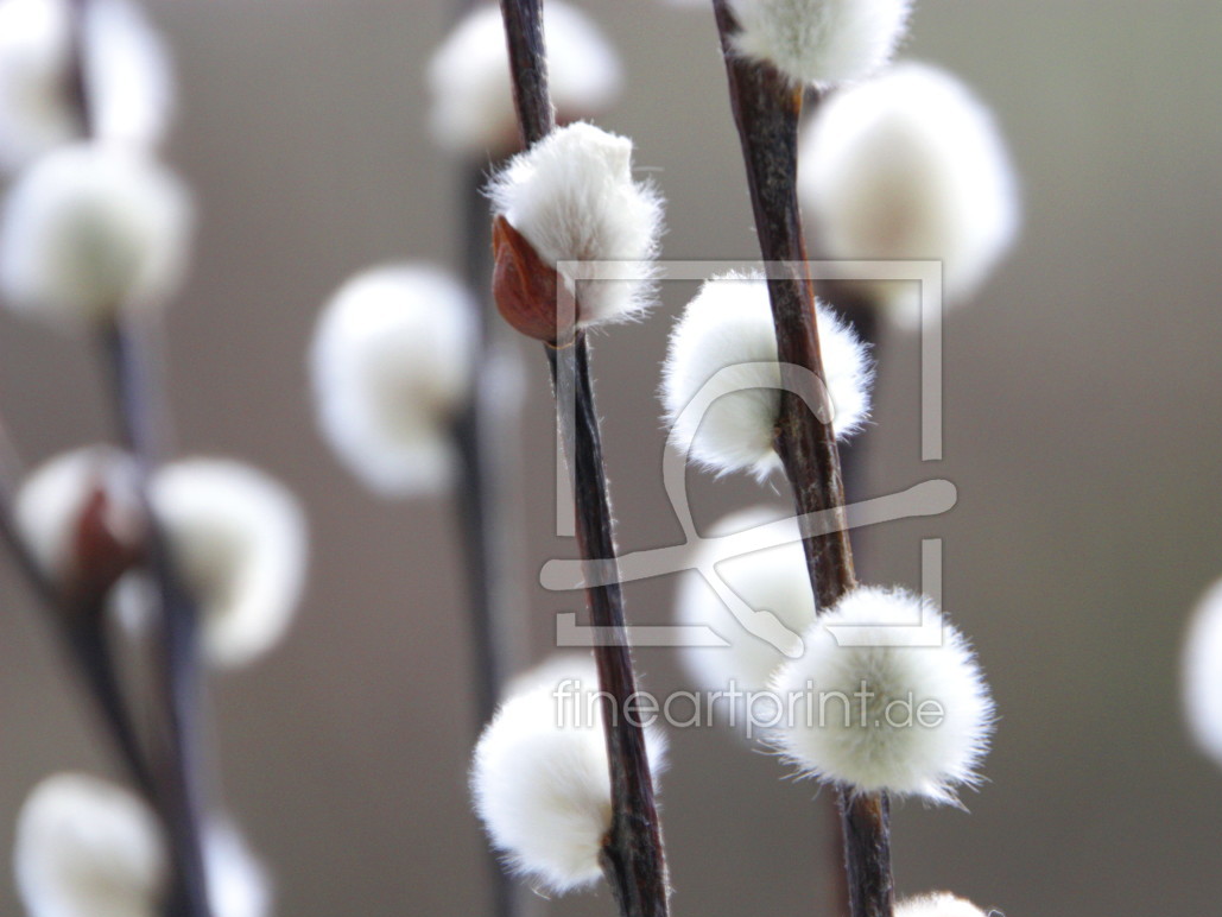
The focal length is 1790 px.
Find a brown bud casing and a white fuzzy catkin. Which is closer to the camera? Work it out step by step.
Brown bud casing: pixel (529, 288), depth ≈ 9.6 cm
White fuzzy catkin: pixel (910, 183), depth ≈ 12.7 cm
Comparison: 9.6 < 12.7
Closer: brown bud casing
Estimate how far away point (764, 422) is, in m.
0.10
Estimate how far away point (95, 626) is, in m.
0.14
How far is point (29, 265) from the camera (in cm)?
14.5
